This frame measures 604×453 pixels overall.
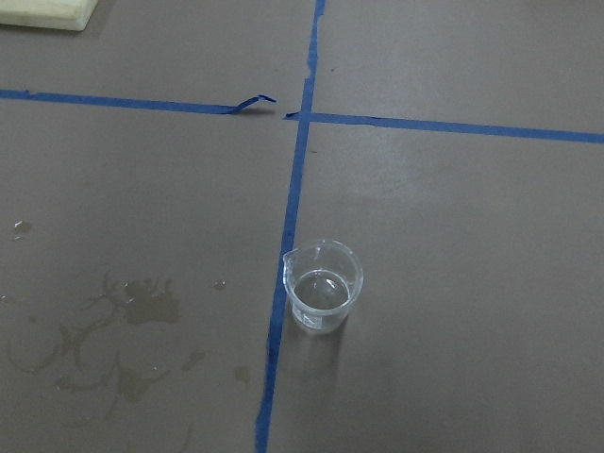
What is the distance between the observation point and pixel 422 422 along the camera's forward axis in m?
0.291

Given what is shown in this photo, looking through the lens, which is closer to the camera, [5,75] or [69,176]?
[69,176]

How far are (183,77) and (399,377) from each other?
328mm

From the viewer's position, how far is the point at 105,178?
1.220 feet

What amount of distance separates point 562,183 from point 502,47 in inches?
6.13

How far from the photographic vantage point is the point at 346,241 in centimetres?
34.6

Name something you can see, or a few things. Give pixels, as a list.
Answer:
- clear glass beaker (323, 286)

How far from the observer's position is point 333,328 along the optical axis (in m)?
0.317

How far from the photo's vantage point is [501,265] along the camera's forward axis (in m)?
0.337

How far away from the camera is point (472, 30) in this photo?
44.1 centimetres

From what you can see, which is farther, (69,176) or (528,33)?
(528,33)

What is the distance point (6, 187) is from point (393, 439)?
14.40 inches

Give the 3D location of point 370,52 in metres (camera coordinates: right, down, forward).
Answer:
(0.066, -0.170, 0.430)

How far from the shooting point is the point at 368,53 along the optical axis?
42.9cm

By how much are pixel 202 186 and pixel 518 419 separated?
0.957 feet

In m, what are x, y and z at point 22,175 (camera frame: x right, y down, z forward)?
(-0.242, -0.043, 0.374)

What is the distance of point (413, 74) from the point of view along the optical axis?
0.418m
